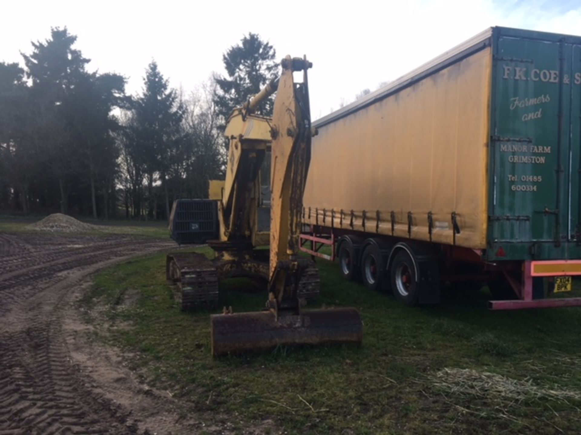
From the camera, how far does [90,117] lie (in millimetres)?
34250

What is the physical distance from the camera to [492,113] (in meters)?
6.11

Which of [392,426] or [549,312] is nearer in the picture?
[392,426]

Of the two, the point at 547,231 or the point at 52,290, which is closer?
the point at 547,231

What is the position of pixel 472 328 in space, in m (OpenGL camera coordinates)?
(2.69, -1.65, -6.91)

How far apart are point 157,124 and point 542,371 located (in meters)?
35.4

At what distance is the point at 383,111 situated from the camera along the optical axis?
360 inches

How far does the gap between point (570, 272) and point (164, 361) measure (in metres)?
5.36

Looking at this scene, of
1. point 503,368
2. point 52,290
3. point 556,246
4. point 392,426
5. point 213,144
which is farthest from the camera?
point 213,144

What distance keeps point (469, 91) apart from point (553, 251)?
97.0 inches

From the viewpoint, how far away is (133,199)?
3994 cm

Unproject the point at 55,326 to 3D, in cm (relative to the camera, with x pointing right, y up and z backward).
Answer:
(-343, -160, -684)

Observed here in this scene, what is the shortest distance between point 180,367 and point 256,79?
33671mm

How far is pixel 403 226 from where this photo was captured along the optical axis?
324 inches

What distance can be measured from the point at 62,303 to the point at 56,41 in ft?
110

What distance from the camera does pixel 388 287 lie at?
9.08 m

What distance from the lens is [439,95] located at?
728 centimetres

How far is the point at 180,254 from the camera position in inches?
372

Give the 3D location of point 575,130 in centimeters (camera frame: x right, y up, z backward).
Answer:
(391, 120, -642)

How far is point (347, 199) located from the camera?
10797 mm

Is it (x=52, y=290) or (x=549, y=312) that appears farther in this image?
(x=52, y=290)

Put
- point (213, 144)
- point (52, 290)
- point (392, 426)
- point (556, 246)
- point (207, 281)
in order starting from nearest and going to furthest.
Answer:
point (392, 426), point (556, 246), point (207, 281), point (52, 290), point (213, 144)

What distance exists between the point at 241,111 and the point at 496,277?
5071 mm
